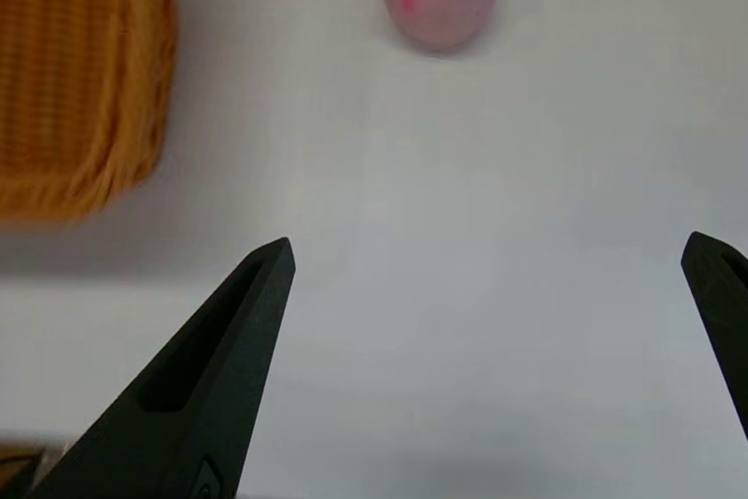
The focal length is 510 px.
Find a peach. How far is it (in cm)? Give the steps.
Position in the image: (440, 13)
Opposite edges: (390, 19), (488, 19)
Span in pixels = 488 - 390 = 98 px
Actual span ~ 5.5 cm
Distance from the camera = focal length * actual span / span in pixels = 510 * 5.5 / 98 = 28.6 cm
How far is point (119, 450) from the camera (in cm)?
7.0
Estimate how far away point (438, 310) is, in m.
0.292
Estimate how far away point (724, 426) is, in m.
0.292
